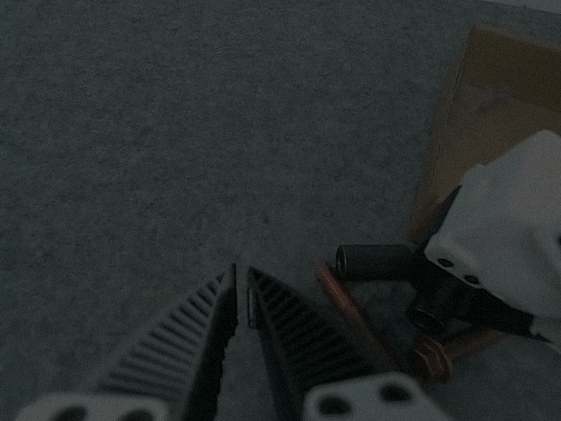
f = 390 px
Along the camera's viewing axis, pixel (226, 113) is 25.5 cm out.
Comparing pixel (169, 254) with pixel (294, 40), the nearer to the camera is pixel (169, 254).
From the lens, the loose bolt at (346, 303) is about 17.8 cm away.
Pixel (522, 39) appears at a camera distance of 26.0 cm.
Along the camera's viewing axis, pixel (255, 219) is 21.3 cm out.
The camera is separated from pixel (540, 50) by 25.5 cm.
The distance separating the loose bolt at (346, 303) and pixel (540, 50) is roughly 21.5 cm.
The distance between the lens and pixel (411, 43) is 29.9 cm.
